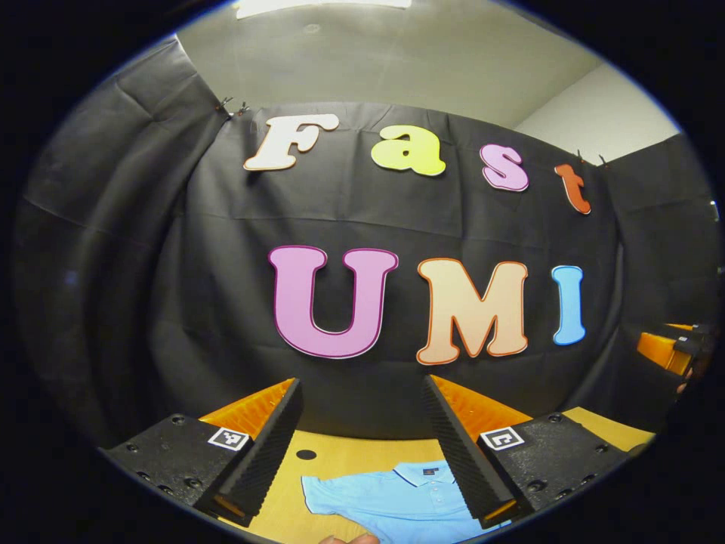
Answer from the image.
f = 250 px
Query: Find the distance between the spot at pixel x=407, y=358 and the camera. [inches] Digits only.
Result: 21.3
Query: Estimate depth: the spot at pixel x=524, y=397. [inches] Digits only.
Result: 19.3
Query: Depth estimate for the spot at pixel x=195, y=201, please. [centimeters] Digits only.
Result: 57.7
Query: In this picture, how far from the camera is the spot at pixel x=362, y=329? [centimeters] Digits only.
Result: 54.8
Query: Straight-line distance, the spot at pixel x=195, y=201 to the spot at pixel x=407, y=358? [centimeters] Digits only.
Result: 78.3
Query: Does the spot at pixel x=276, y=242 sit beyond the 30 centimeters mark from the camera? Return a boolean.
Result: True
